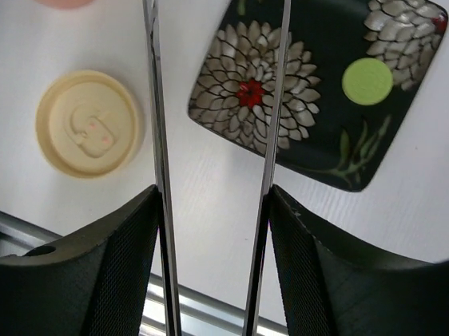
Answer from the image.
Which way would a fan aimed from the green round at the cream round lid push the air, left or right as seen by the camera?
left
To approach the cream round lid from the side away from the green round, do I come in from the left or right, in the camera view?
left
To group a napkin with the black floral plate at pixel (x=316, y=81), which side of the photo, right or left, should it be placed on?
right
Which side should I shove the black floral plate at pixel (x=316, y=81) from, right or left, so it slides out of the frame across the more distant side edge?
right
